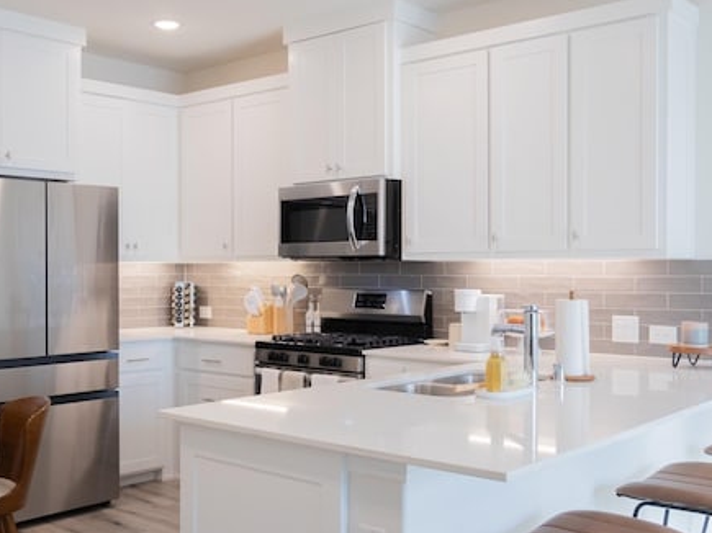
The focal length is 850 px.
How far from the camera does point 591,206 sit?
3.83m

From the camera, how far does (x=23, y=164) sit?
4.50 metres

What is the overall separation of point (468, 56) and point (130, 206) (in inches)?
92.4

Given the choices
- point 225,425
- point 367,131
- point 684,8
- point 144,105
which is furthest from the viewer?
point 144,105

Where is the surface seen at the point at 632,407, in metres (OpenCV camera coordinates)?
(0.80, 0.41, 2.51)

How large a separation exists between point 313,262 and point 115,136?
1457mm

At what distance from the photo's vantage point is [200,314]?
587 centimetres

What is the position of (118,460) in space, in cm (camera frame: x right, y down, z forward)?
(-129, 106, 455)

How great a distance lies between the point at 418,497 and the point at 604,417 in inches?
26.1

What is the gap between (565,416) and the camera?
2.36 metres

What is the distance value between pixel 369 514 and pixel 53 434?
2774 mm

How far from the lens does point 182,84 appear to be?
19.8 feet

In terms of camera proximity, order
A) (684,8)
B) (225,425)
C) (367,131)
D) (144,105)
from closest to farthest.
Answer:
(225,425) → (684,8) → (367,131) → (144,105)

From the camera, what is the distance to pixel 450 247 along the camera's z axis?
4.29m

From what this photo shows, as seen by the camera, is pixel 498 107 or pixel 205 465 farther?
pixel 498 107

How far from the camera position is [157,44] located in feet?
17.3

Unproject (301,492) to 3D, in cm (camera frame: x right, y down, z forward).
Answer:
(-13, 56, 210)

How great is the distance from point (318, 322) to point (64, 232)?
1.61 m

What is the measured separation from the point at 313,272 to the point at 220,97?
126cm

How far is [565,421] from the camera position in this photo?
90.0 inches

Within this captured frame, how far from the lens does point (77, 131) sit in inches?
190

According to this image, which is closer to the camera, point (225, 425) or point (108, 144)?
point (225, 425)
